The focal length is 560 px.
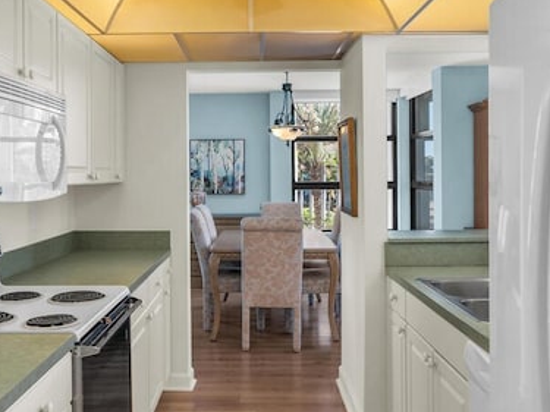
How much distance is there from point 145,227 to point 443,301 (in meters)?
2.07

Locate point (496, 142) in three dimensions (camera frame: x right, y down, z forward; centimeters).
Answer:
(41, -12, 105)

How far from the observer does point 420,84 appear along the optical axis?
20.2 feet

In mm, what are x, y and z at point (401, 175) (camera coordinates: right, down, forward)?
(1634, -409, 7371)

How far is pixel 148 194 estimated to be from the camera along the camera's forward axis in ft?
11.8

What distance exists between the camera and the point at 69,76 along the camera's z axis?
2.62 metres

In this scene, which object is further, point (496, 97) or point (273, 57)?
point (273, 57)

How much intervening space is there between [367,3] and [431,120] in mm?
3306

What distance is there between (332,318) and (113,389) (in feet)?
9.38

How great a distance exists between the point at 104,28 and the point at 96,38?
172mm

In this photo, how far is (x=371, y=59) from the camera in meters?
2.96

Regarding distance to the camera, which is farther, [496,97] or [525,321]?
[496,97]

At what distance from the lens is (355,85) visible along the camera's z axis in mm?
3173

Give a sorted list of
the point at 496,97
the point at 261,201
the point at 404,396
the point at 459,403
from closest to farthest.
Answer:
1. the point at 496,97
2. the point at 459,403
3. the point at 404,396
4. the point at 261,201

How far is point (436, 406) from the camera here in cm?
223

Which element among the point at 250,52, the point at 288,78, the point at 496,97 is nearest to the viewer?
the point at 496,97

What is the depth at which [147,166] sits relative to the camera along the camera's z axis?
3604 mm

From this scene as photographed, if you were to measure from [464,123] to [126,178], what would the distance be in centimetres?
328

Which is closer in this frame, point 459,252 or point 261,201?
point 459,252

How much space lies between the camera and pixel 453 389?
6.67ft

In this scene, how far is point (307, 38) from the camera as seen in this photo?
301 cm

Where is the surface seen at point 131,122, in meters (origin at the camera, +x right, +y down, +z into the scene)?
(-0.94, -0.55, 3.59)

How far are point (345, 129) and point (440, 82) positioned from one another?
2339mm
